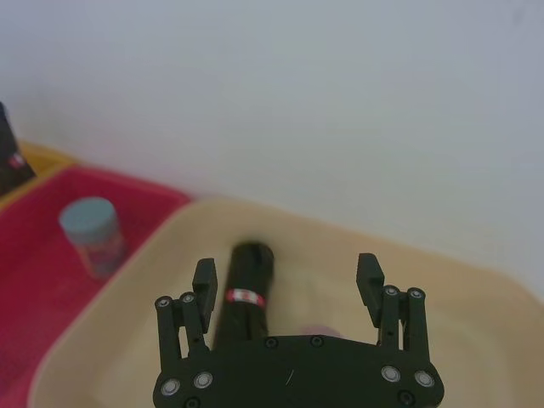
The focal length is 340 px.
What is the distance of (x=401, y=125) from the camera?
26.6cm

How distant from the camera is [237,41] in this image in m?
0.276

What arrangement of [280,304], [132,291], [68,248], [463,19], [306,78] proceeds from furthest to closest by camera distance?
[68,248] → [280,304] → [132,291] → [306,78] → [463,19]

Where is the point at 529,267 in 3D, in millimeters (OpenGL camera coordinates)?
(227, -56, -293)

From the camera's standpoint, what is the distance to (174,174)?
39.2 centimetres

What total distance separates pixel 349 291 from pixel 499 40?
0.253 m

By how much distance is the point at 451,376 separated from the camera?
0.299m

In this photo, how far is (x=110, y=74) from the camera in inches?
13.46

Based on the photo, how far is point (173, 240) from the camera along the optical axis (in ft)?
1.123

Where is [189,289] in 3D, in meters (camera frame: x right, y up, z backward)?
(-0.090, -0.092, -0.360)

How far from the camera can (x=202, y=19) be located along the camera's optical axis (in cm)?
27.6

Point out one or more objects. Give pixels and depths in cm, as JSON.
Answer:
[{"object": "bag", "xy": [246, 293], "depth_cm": 31.6}]

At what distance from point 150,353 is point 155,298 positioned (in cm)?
5.2

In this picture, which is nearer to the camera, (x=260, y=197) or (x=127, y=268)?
(x=127, y=268)

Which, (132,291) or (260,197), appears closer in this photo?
(132,291)

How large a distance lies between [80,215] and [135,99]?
0.131 meters

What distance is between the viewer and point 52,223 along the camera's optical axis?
0.401 m

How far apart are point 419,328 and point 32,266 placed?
40.8cm
